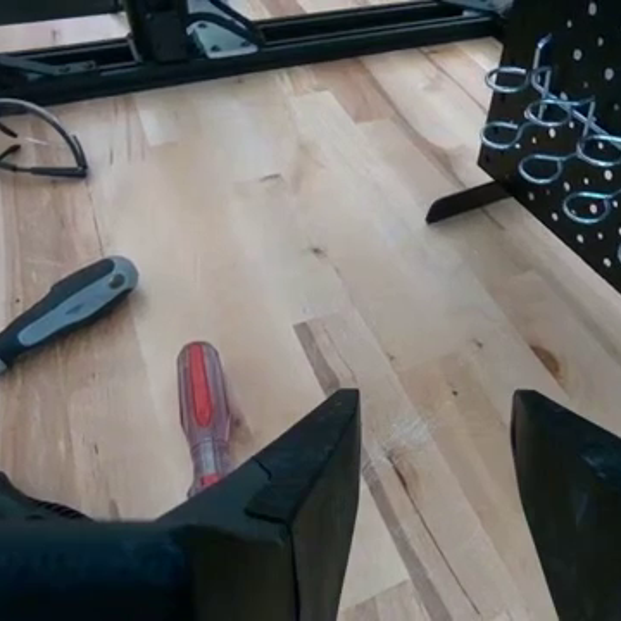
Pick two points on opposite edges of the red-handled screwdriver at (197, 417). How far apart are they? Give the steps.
Real size: about 2.5 cm
Edges: (181, 419), (229, 414)
Apparent size = sqrt((229 - 181)^2 + (419 - 414)^2) = 48 px
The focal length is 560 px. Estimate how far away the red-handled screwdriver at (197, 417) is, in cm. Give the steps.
Depth = focal length * real size / apparent size = 560 * 2.5 / 48 = 29.2 cm
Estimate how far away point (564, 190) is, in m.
0.362
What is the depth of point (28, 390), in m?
0.310
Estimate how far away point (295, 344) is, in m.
0.342
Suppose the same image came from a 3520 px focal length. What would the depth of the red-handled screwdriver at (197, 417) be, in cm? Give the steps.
Depth = focal length * real size / apparent size = 3520 * 2.5 / 48 = 183.3 cm
